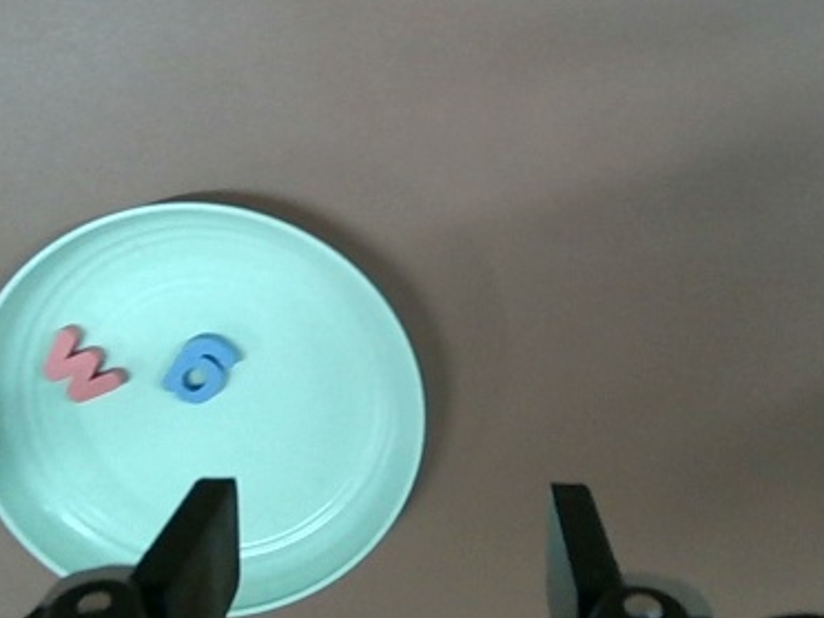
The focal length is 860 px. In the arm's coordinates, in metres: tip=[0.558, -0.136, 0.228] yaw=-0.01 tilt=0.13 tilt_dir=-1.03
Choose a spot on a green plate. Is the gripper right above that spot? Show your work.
Green plate: at (297, 313)
Spot straight below the gripper: (387, 259)
Gap right in the picture: about -0.042 m
Gap up in the picture: about -0.023 m
Picture right, in the arm's axes = (cos(yaw), sin(yaw)) = (cos(-0.01), sin(-0.01)) = (1.000, -0.010)
Picture up, in the arm's axes = (-sin(yaw), cos(yaw)) = (0.010, 1.000)
Move = gap right * picture right + gap up * picture up = -0.042 * (1.000, -0.010) + (-0.023) * (0.010, 1.000) = (-0.042, -0.023) m
Goal = tip + move = (0.558, -0.136) + (-0.042, -0.023) = (0.516, -0.159) m
Distance to move = sqrt((-0.042)^2 + (-0.023)^2) = 0.048 m
Lined up (within 0.02 m)? 0.048 >= 0.02, so no
